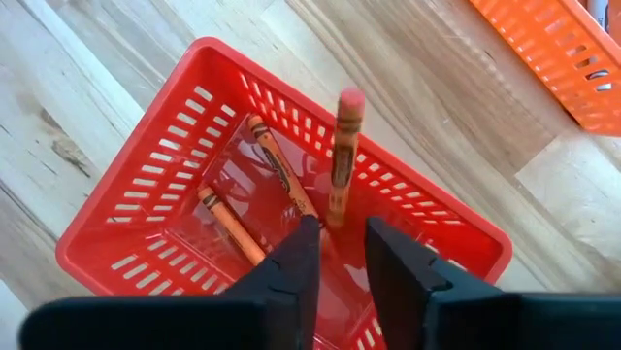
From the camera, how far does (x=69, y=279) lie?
18.4cm

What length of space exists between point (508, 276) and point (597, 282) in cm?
4.7

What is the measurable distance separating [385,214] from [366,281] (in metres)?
0.039

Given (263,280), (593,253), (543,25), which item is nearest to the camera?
(263,280)

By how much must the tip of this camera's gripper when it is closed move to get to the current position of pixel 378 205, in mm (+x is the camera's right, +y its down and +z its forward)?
(24, -1, 67)

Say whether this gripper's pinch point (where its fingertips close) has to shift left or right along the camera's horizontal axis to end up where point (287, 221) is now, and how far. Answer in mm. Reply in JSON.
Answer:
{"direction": "left", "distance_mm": 27}

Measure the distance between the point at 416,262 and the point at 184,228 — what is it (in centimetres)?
14.8

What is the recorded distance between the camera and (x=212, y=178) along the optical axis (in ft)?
0.590

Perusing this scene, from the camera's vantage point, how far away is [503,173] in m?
0.176

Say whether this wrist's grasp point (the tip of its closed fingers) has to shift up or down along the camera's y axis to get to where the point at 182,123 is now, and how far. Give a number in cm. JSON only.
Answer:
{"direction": "up", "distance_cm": 4.2}

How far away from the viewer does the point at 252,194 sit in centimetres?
17.9

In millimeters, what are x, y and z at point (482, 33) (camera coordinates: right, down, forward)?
(95, -81, 178)

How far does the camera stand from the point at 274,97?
0.452ft

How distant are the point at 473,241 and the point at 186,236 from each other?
150mm

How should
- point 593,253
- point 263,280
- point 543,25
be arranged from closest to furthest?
point 263,280 → point 543,25 → point 593,253

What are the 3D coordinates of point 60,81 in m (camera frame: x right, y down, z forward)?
(-0.155, -0.056, 0.187)

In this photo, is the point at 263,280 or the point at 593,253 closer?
the point at 263,280

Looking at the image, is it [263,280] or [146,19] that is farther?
[146,19]

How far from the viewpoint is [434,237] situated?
0.550 feet

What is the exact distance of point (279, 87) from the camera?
12.5 centimetres

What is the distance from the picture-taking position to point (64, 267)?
126 millimetres

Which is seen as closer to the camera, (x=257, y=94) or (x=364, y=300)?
(x=257, y=94)

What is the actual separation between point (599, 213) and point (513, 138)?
0.062 meters

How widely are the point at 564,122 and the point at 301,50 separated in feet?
0.507

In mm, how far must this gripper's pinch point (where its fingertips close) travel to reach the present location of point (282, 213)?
76

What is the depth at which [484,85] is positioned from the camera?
177 millimetres

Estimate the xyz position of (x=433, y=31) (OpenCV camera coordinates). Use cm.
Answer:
(6.7, -8.2, 17.9)
